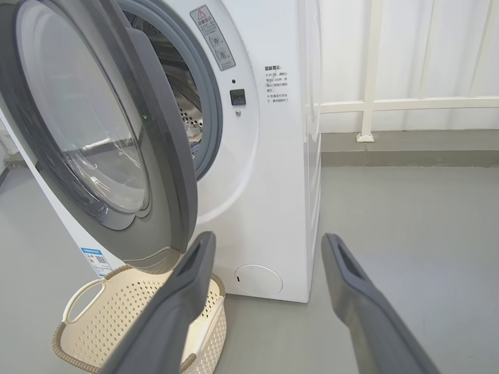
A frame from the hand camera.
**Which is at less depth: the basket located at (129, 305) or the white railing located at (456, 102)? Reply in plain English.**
It looks like the basket is nearer.

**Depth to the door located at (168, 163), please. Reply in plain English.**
The door located at (168, 163) sits about 241 millimeters away.

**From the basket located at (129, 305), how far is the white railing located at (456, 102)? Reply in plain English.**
My estimate is 1281 millimeters.

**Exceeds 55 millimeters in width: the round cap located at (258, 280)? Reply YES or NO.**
YES.

